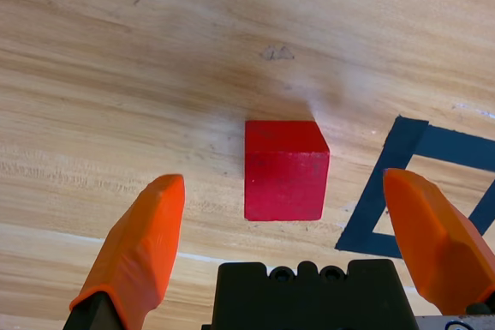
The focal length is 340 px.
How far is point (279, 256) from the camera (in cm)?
24.1
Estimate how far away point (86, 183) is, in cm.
20.4
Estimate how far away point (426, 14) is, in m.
0.167
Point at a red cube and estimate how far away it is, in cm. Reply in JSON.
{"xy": [286, 171], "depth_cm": 16.0}
